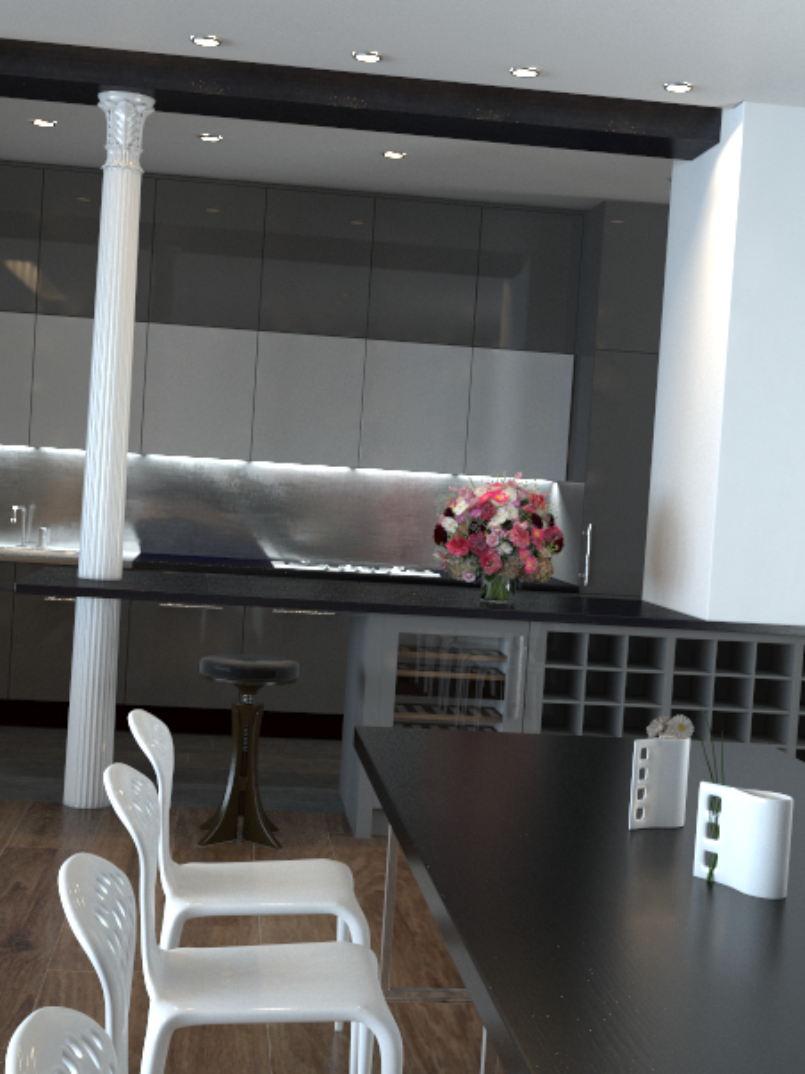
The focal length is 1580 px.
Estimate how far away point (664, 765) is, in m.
3.287
